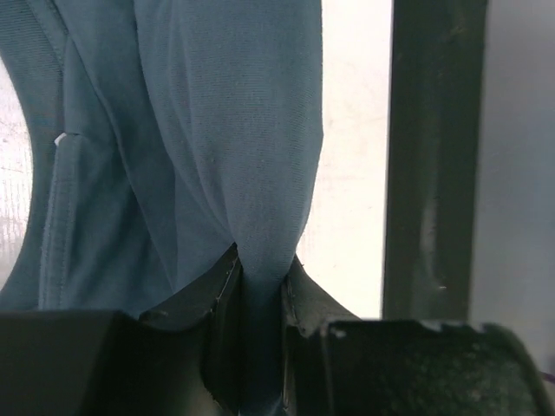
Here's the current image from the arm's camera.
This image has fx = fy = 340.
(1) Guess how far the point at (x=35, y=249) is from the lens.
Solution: It's 161 millimeters away.
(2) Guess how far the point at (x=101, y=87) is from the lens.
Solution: It's 164 millimeters away.
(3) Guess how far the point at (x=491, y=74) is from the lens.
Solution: It's 350 millimeters away.
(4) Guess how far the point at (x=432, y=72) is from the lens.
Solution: It's 302 millimeters away.
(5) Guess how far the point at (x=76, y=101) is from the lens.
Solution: It's 159 millimeters away.
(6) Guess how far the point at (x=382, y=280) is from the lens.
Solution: It's 292 millimeters away.
